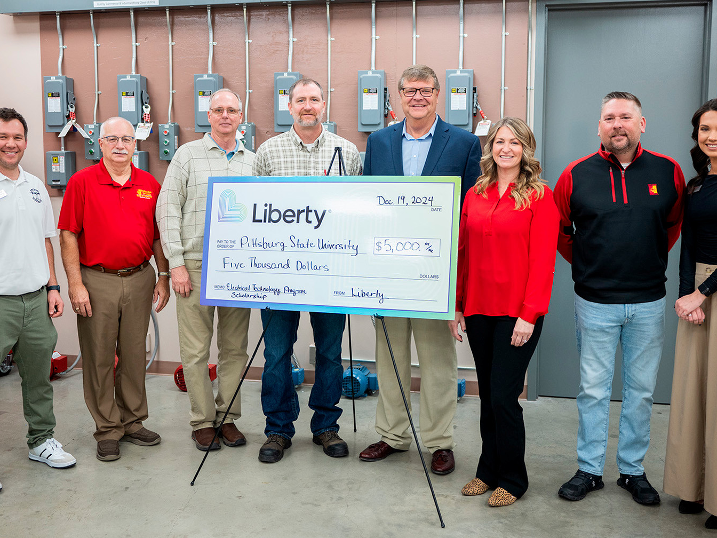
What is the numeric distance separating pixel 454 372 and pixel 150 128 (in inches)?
103

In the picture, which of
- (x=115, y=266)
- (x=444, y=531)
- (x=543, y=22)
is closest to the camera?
(x=444, y=531)

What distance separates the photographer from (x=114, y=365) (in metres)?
3.24

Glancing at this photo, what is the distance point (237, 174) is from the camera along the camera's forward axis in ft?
10.5

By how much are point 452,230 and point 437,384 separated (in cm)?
80

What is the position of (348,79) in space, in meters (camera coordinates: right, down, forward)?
(-0.07, -1.25, 4.17)

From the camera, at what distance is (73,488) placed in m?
2.75

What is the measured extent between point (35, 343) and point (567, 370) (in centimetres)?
314

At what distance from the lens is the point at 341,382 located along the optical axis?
3.20m

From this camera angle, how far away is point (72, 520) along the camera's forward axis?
8.11ft

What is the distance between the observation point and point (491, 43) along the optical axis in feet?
13.1

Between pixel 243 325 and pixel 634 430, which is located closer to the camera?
pixel 634 430

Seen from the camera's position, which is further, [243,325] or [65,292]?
[65,292]

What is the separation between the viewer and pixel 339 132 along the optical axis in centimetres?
421

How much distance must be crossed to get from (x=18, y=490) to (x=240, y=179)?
169cm

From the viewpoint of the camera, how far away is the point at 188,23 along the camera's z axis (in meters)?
4.29

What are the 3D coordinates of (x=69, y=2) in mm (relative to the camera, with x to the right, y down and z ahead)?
(-1985, -1828, 4247)

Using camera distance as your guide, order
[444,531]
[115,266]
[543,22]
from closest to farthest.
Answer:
[444,531], [115,266], [543,22]

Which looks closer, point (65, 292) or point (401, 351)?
point (401, 351)

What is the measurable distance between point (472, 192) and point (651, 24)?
212 cm

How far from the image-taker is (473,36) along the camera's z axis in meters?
4.02

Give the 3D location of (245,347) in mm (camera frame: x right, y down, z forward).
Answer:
(-601, 416, 3318)

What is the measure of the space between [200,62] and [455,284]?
2721 millimetres
